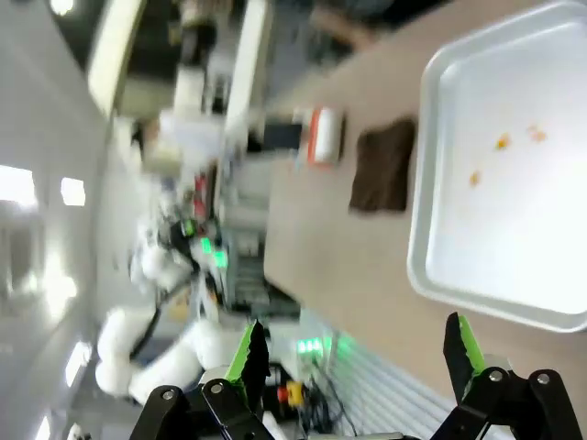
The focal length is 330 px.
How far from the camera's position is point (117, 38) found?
4.279 metres

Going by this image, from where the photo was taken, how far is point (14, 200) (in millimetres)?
2098

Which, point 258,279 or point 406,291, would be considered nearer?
point 406,291

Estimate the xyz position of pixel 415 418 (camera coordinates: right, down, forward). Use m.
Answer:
(0.263, 0.394, 0.590)

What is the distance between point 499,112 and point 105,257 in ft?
19.322

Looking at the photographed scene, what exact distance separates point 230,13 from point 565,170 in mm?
4893

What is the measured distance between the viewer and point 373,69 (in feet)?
2.032

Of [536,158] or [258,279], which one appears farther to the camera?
[258,279]

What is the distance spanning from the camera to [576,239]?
248 mm

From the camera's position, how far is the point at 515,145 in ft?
1.068

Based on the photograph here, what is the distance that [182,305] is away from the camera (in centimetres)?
319.4

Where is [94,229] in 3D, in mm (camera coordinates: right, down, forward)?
(-3274, -10, 4977)

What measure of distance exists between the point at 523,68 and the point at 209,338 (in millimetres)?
919

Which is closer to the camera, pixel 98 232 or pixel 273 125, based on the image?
pixel 273 125

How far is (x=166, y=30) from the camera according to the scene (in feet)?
14.923

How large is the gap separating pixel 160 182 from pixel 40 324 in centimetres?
332.6

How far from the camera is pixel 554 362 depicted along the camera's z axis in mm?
249

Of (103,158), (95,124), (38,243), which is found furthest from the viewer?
(103,158)

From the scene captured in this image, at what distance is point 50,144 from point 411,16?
11.631ft

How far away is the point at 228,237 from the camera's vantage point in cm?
248.3

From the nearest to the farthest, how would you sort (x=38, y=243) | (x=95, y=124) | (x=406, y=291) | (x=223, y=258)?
(x=406, y=291)
(x=223, y=258)
(x=38, y=243)
(x=95, y=124)

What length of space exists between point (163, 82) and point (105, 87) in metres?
1.039

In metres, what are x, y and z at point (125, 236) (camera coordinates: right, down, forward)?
(-2.801, 0.100, 5.267)
